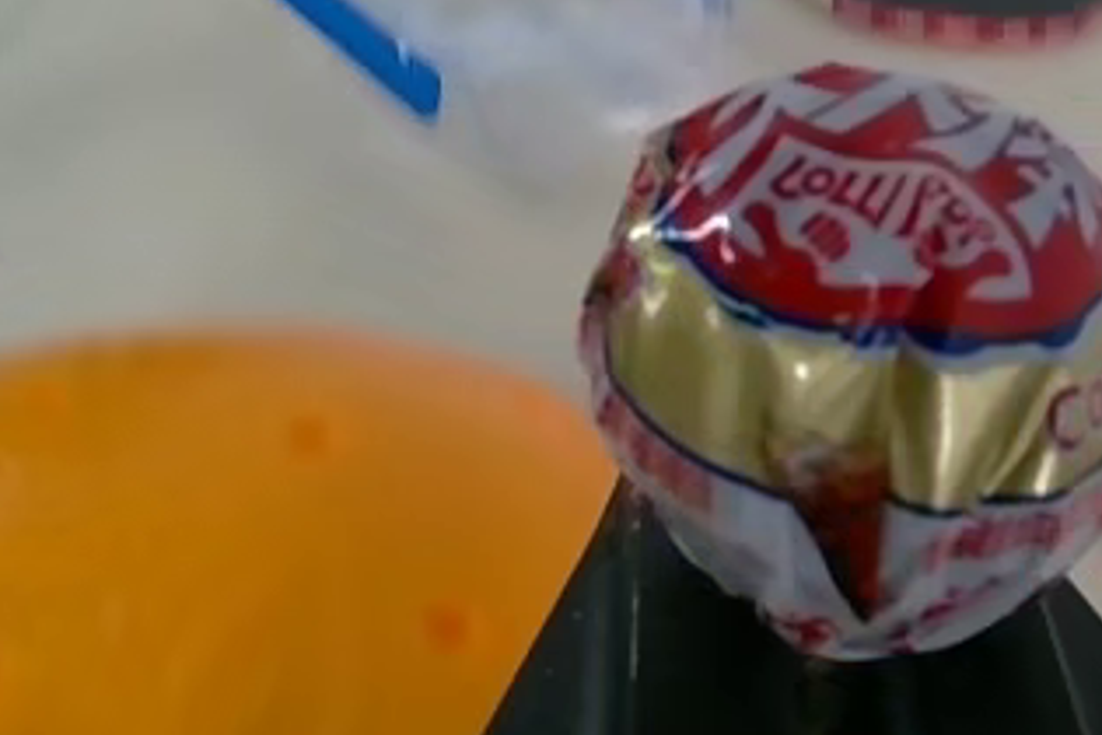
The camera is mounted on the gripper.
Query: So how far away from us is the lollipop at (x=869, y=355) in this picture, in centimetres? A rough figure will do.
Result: approx. 6 centimetres
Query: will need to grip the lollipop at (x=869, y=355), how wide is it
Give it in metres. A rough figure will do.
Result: approx. 0.03 metres
